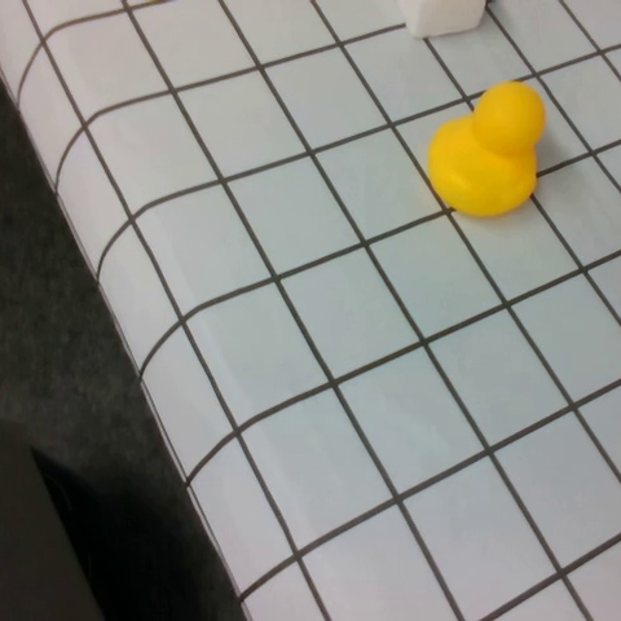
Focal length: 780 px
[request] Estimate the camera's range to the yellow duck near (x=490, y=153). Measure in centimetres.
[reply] From the lens, the yellow duck near (x=490, y=153) is about 38.0 centimetres away.
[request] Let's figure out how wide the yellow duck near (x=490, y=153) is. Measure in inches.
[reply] The yellow duck near (x=490, y=153) is roughly 2.1 inches across.
